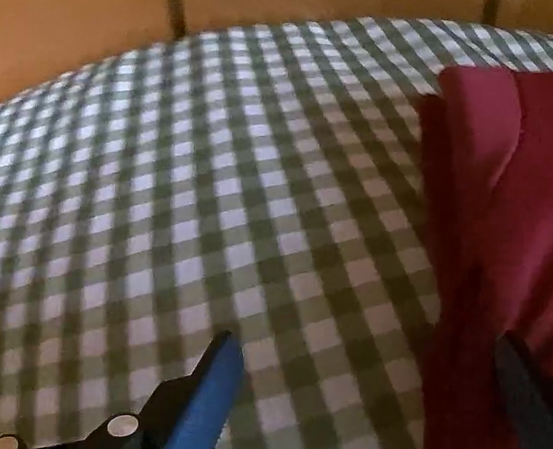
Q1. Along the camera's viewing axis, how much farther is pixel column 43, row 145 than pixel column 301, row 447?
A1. 191 mm

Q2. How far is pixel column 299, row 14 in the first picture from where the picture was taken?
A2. 467 mm

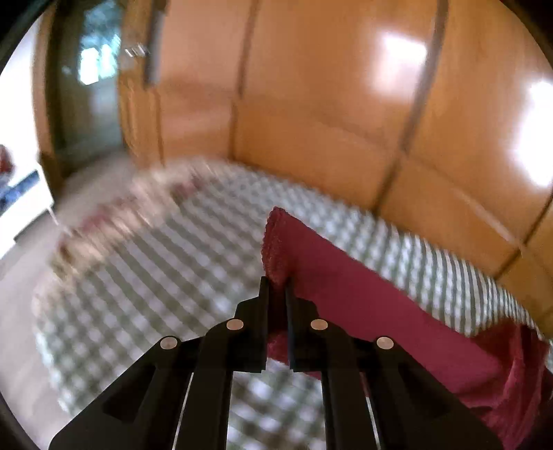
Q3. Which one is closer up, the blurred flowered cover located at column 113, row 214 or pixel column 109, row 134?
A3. the blurred flowered cover located at column 113, row 214

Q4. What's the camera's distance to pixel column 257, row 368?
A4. 61 mm

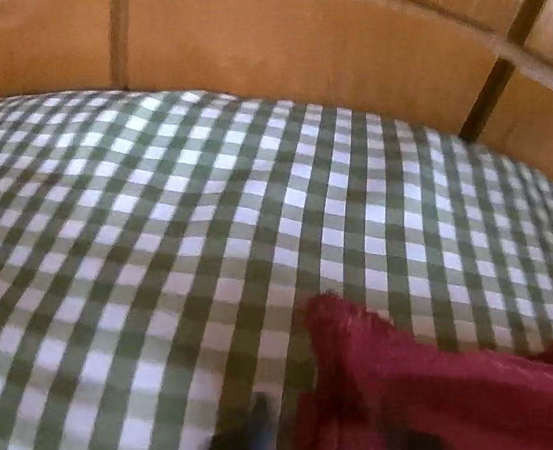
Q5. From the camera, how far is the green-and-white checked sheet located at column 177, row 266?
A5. 219 mm

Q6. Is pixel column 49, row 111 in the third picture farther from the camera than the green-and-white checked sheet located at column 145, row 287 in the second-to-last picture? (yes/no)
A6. yes

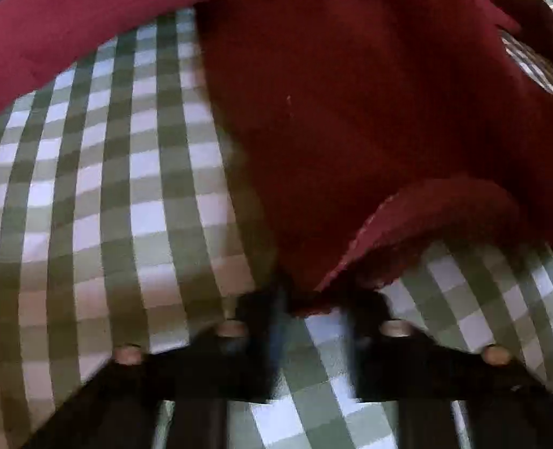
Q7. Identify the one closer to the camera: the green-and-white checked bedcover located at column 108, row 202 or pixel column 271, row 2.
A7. the green-and-white checked bedcover located at column 108, row 202

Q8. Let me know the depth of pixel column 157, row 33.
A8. 207 mm

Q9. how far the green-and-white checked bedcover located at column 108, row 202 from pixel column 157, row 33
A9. 141 mm

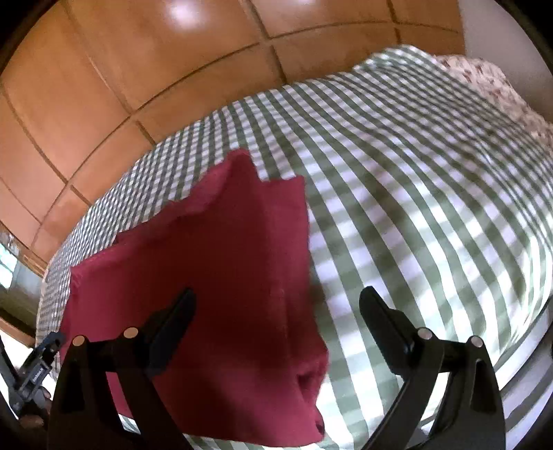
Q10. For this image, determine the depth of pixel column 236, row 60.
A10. 384 mm

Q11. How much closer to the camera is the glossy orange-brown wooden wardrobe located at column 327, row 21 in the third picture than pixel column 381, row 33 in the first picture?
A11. 86 mm

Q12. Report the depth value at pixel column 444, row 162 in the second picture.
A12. 311 mm

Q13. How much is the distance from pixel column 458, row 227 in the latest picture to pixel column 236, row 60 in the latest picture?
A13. 540 mm

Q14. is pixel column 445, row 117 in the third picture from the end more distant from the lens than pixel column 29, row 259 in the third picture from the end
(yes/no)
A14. yes

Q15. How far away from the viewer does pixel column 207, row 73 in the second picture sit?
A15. 476 mm

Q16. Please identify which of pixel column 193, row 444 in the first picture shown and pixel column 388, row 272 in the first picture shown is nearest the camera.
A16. pixel column 193, row 444 in the first picture shown

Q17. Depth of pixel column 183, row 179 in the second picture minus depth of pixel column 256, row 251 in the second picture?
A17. 93 mm

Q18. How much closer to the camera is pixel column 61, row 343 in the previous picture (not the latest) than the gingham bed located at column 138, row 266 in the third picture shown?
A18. 96 mm

